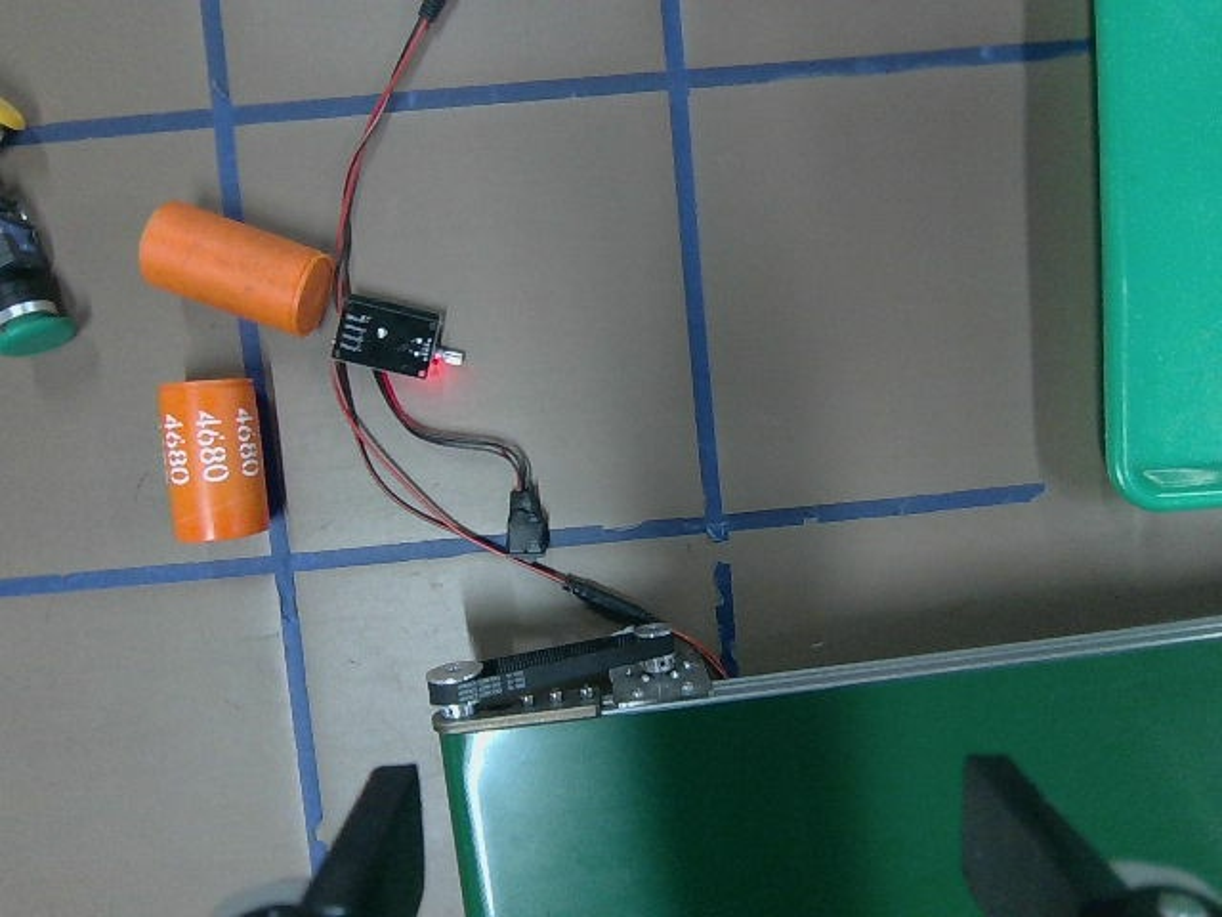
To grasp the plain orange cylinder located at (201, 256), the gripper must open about 4.2 cm.
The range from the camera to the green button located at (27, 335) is 44.5 cm.
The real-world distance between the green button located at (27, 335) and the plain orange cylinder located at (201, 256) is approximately 10.6 cm.
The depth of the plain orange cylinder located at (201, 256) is 42.5 cm.
